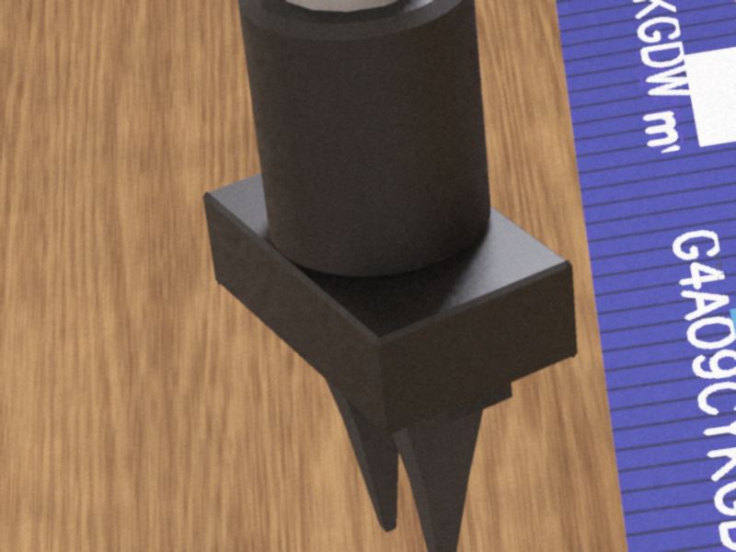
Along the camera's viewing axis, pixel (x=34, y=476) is 2.17m out.
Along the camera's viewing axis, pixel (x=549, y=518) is 2.03m out.
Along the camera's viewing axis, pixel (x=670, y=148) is 1.22m out.
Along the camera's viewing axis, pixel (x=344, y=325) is 0.63m out.
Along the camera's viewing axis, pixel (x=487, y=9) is 2.47m out.
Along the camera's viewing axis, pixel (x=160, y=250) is 2.33m out.
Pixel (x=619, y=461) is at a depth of 1.09m.
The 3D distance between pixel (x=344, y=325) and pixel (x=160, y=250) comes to 1.71m.
